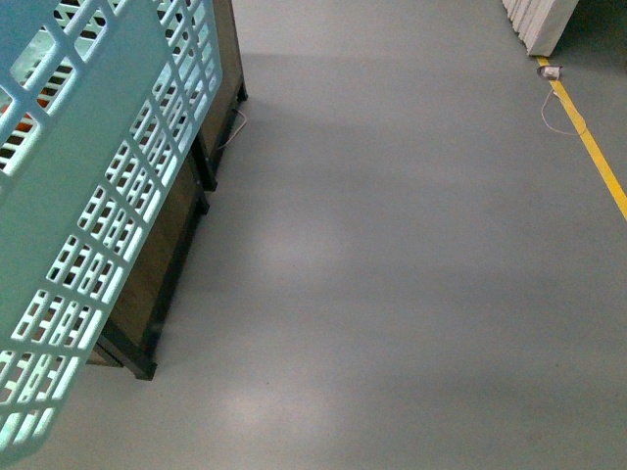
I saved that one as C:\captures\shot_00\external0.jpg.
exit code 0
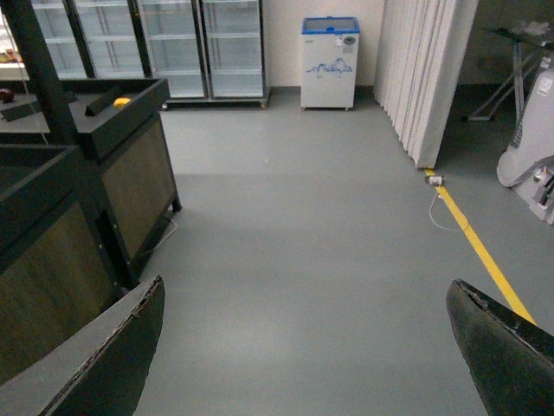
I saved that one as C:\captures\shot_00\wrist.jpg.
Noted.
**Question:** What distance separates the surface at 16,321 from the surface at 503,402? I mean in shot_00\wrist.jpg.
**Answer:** 98.9 cm

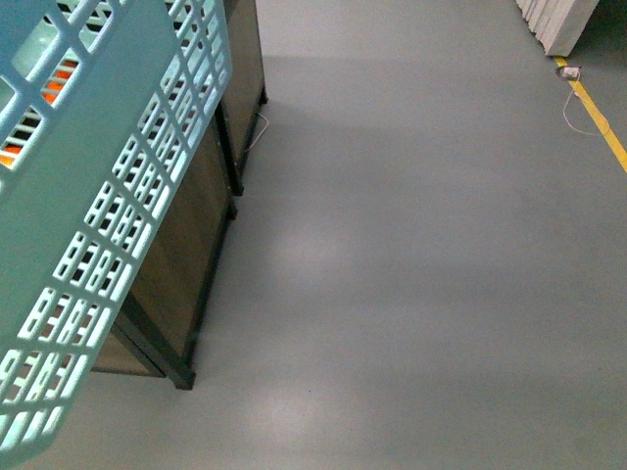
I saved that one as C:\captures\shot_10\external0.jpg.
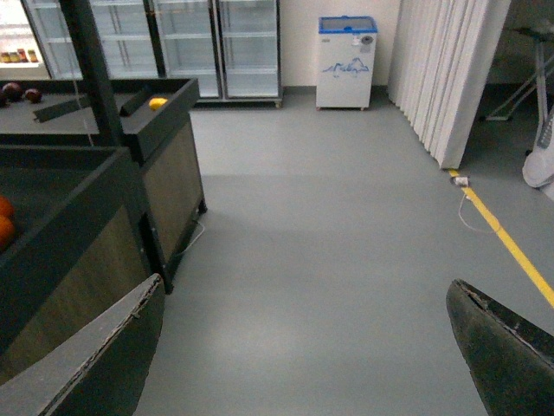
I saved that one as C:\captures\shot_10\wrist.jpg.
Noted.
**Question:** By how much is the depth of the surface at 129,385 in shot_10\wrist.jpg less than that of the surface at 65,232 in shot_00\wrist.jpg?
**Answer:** 87.0 cm

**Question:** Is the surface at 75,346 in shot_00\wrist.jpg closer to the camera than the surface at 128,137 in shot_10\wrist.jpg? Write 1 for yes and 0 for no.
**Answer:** 1

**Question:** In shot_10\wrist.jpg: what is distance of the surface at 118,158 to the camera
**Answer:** 85.1 cm

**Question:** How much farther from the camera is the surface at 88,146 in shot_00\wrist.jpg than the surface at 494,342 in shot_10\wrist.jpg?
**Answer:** 97.2 cm

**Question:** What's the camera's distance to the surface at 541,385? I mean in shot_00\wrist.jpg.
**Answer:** 6.9 cm

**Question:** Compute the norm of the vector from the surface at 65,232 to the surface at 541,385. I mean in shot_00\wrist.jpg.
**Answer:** 109.1 cm

